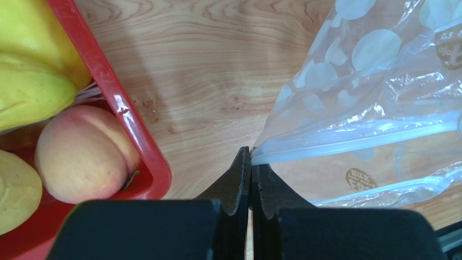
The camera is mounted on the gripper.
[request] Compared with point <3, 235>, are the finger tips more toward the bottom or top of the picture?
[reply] Top.
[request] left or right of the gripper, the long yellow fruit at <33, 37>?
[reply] Left.
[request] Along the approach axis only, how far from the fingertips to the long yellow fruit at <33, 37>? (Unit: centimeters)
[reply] 6.8cm.
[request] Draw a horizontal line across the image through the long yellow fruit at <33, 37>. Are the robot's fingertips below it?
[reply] Yes.
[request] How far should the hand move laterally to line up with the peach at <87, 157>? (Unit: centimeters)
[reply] 12.0cm left.
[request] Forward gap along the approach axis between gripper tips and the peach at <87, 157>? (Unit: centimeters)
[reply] 1.5cm.
